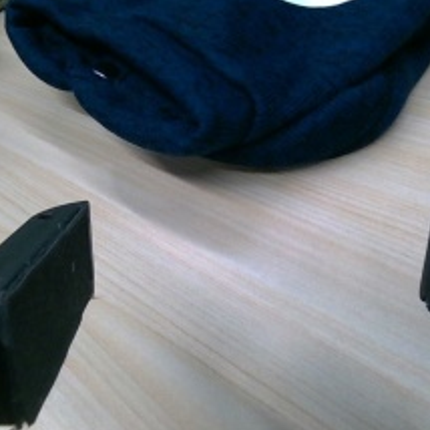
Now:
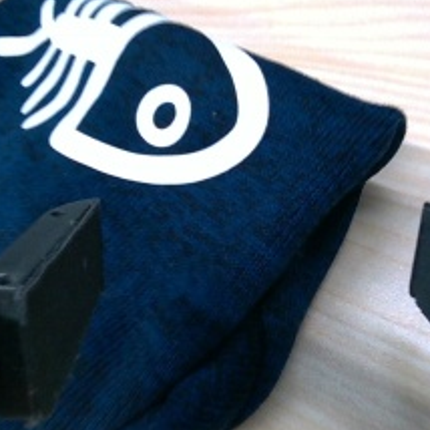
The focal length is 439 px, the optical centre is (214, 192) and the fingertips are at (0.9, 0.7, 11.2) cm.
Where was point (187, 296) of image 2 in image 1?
[345, 49]
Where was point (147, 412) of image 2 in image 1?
[320, 106]
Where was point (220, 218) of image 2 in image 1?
[362, 14]
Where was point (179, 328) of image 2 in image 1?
[343, 61]
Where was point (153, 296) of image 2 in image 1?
[315, 57]
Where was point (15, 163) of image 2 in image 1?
out of view
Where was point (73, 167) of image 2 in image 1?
out of view
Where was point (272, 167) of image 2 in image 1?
out of view
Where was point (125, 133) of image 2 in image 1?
out of view
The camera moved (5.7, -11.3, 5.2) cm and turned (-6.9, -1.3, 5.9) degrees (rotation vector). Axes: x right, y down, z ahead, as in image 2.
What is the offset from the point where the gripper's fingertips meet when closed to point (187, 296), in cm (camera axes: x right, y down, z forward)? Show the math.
Match in image 1: (345, 49)
Lens distortion: small
Corrected for the turn = (345, 49) rotated by (6.9, 1.3, -5.9) degrees = (344, -28)
Disparity in y = -28 - 296 = -324 px
Pixels from centre = -28 - 192 = -220 px
Depth = (focal length * move down - pixels from centre * move ahead) / disparity = (439 * (-11.3) - (-220) * 5.2) / (-324) = (-4960.7 - (-1144)) / (-324) = -3816.7 / (-324) = 11.8 cm
Right of the camera = (x - centre x) * depth / focal length = (187 - 214) * 11.8 / 439 = -0.7 cm
Down from the camera = (y - centre y) * depth / focal length = (296 - 192) * 11.8 / 439 = 2.8 cm
From the fingertips = (right, down, depth) - fingertips = (-0.7, 2.8, 11.8) - (0.9, 0.7, 11.2) = (-1.6, 2.1, 0.6) cm
If I closed now, would that point be between the fingertips? no
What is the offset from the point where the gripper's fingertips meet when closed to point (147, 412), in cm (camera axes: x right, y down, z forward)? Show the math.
Match in image 1: (320, 106)
Lens distortion: small
Corrected for the turn = (320, 106) rotated by (6.9, 1.3, -5.9) degrees = (322, 37)
Disparity in y = 37 - 412 = -375 px
Pixels from centre = 37 - 192 = -155 px
Depth = (focal length * move down - pixels from centre * move ahead) / disparity = (439 * (-11.3) - (-155) * 5.2) / (-375) = (-4960.7 - (-806)) / (-375) = -4154.7 / (-375) = 11.1 cm
Right of the camera = (x - centre x) * depth / focal length = (147 - 214) * 11.1 / 439 = -1.7 cm
Down from the camera = (y - centre y) * depth / focal length = (412 - 192) * 11.1 / 439 = 5.6 cm
From the fingertips = (right, down, depth) - fingertips = (-1.7, 5.6, 11.1) - (0.9, 0.7, 11.2) = (-2.6, 4.9, -0.1) cm
If I closed now, would that point be between the fingertips? no
